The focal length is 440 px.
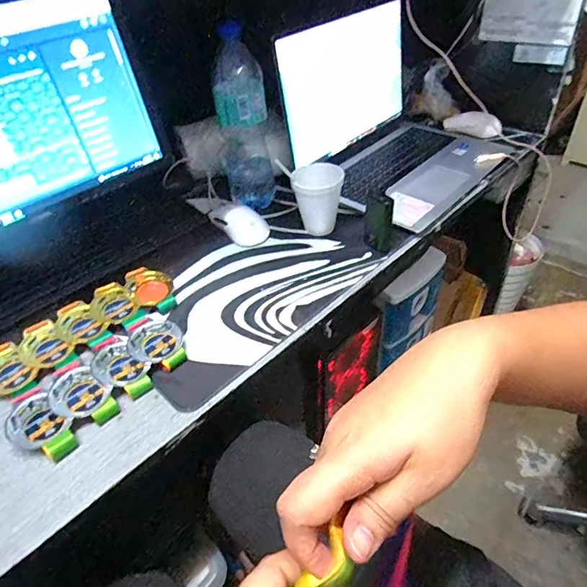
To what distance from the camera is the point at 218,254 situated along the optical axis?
2.190ft

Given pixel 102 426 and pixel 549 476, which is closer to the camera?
pixel 102 426

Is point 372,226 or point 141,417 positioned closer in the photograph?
point 141,417

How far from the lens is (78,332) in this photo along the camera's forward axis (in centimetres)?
54.2

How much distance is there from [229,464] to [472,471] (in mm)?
734

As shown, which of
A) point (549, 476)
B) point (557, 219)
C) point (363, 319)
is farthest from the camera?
point (557, 219)

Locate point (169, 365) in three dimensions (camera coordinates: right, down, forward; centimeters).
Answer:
(-14.1, 8.2, 50.2)

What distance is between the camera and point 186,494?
0.748m

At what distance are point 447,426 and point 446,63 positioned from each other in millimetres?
884

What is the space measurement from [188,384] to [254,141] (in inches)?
16.71

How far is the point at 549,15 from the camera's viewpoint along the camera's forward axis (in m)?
0.796

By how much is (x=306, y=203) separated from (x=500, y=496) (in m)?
0.855

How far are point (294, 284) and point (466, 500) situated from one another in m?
0.783

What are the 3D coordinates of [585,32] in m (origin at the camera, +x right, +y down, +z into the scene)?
(1.249, -1.119, 1.891)

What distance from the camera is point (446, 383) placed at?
0.224 metres

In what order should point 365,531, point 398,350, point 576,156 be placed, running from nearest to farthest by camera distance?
point 365,531, point 398,350, point 576,156

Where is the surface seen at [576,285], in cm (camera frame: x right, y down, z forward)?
(99.7, -2.7, 155.6)

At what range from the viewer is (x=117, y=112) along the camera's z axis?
0.651 meters

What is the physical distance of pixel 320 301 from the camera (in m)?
0.586

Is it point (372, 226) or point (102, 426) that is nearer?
point (102, 426)

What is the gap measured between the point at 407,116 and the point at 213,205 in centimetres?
48.6

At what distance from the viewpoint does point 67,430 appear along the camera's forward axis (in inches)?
17.40

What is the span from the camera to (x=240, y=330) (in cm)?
55.5
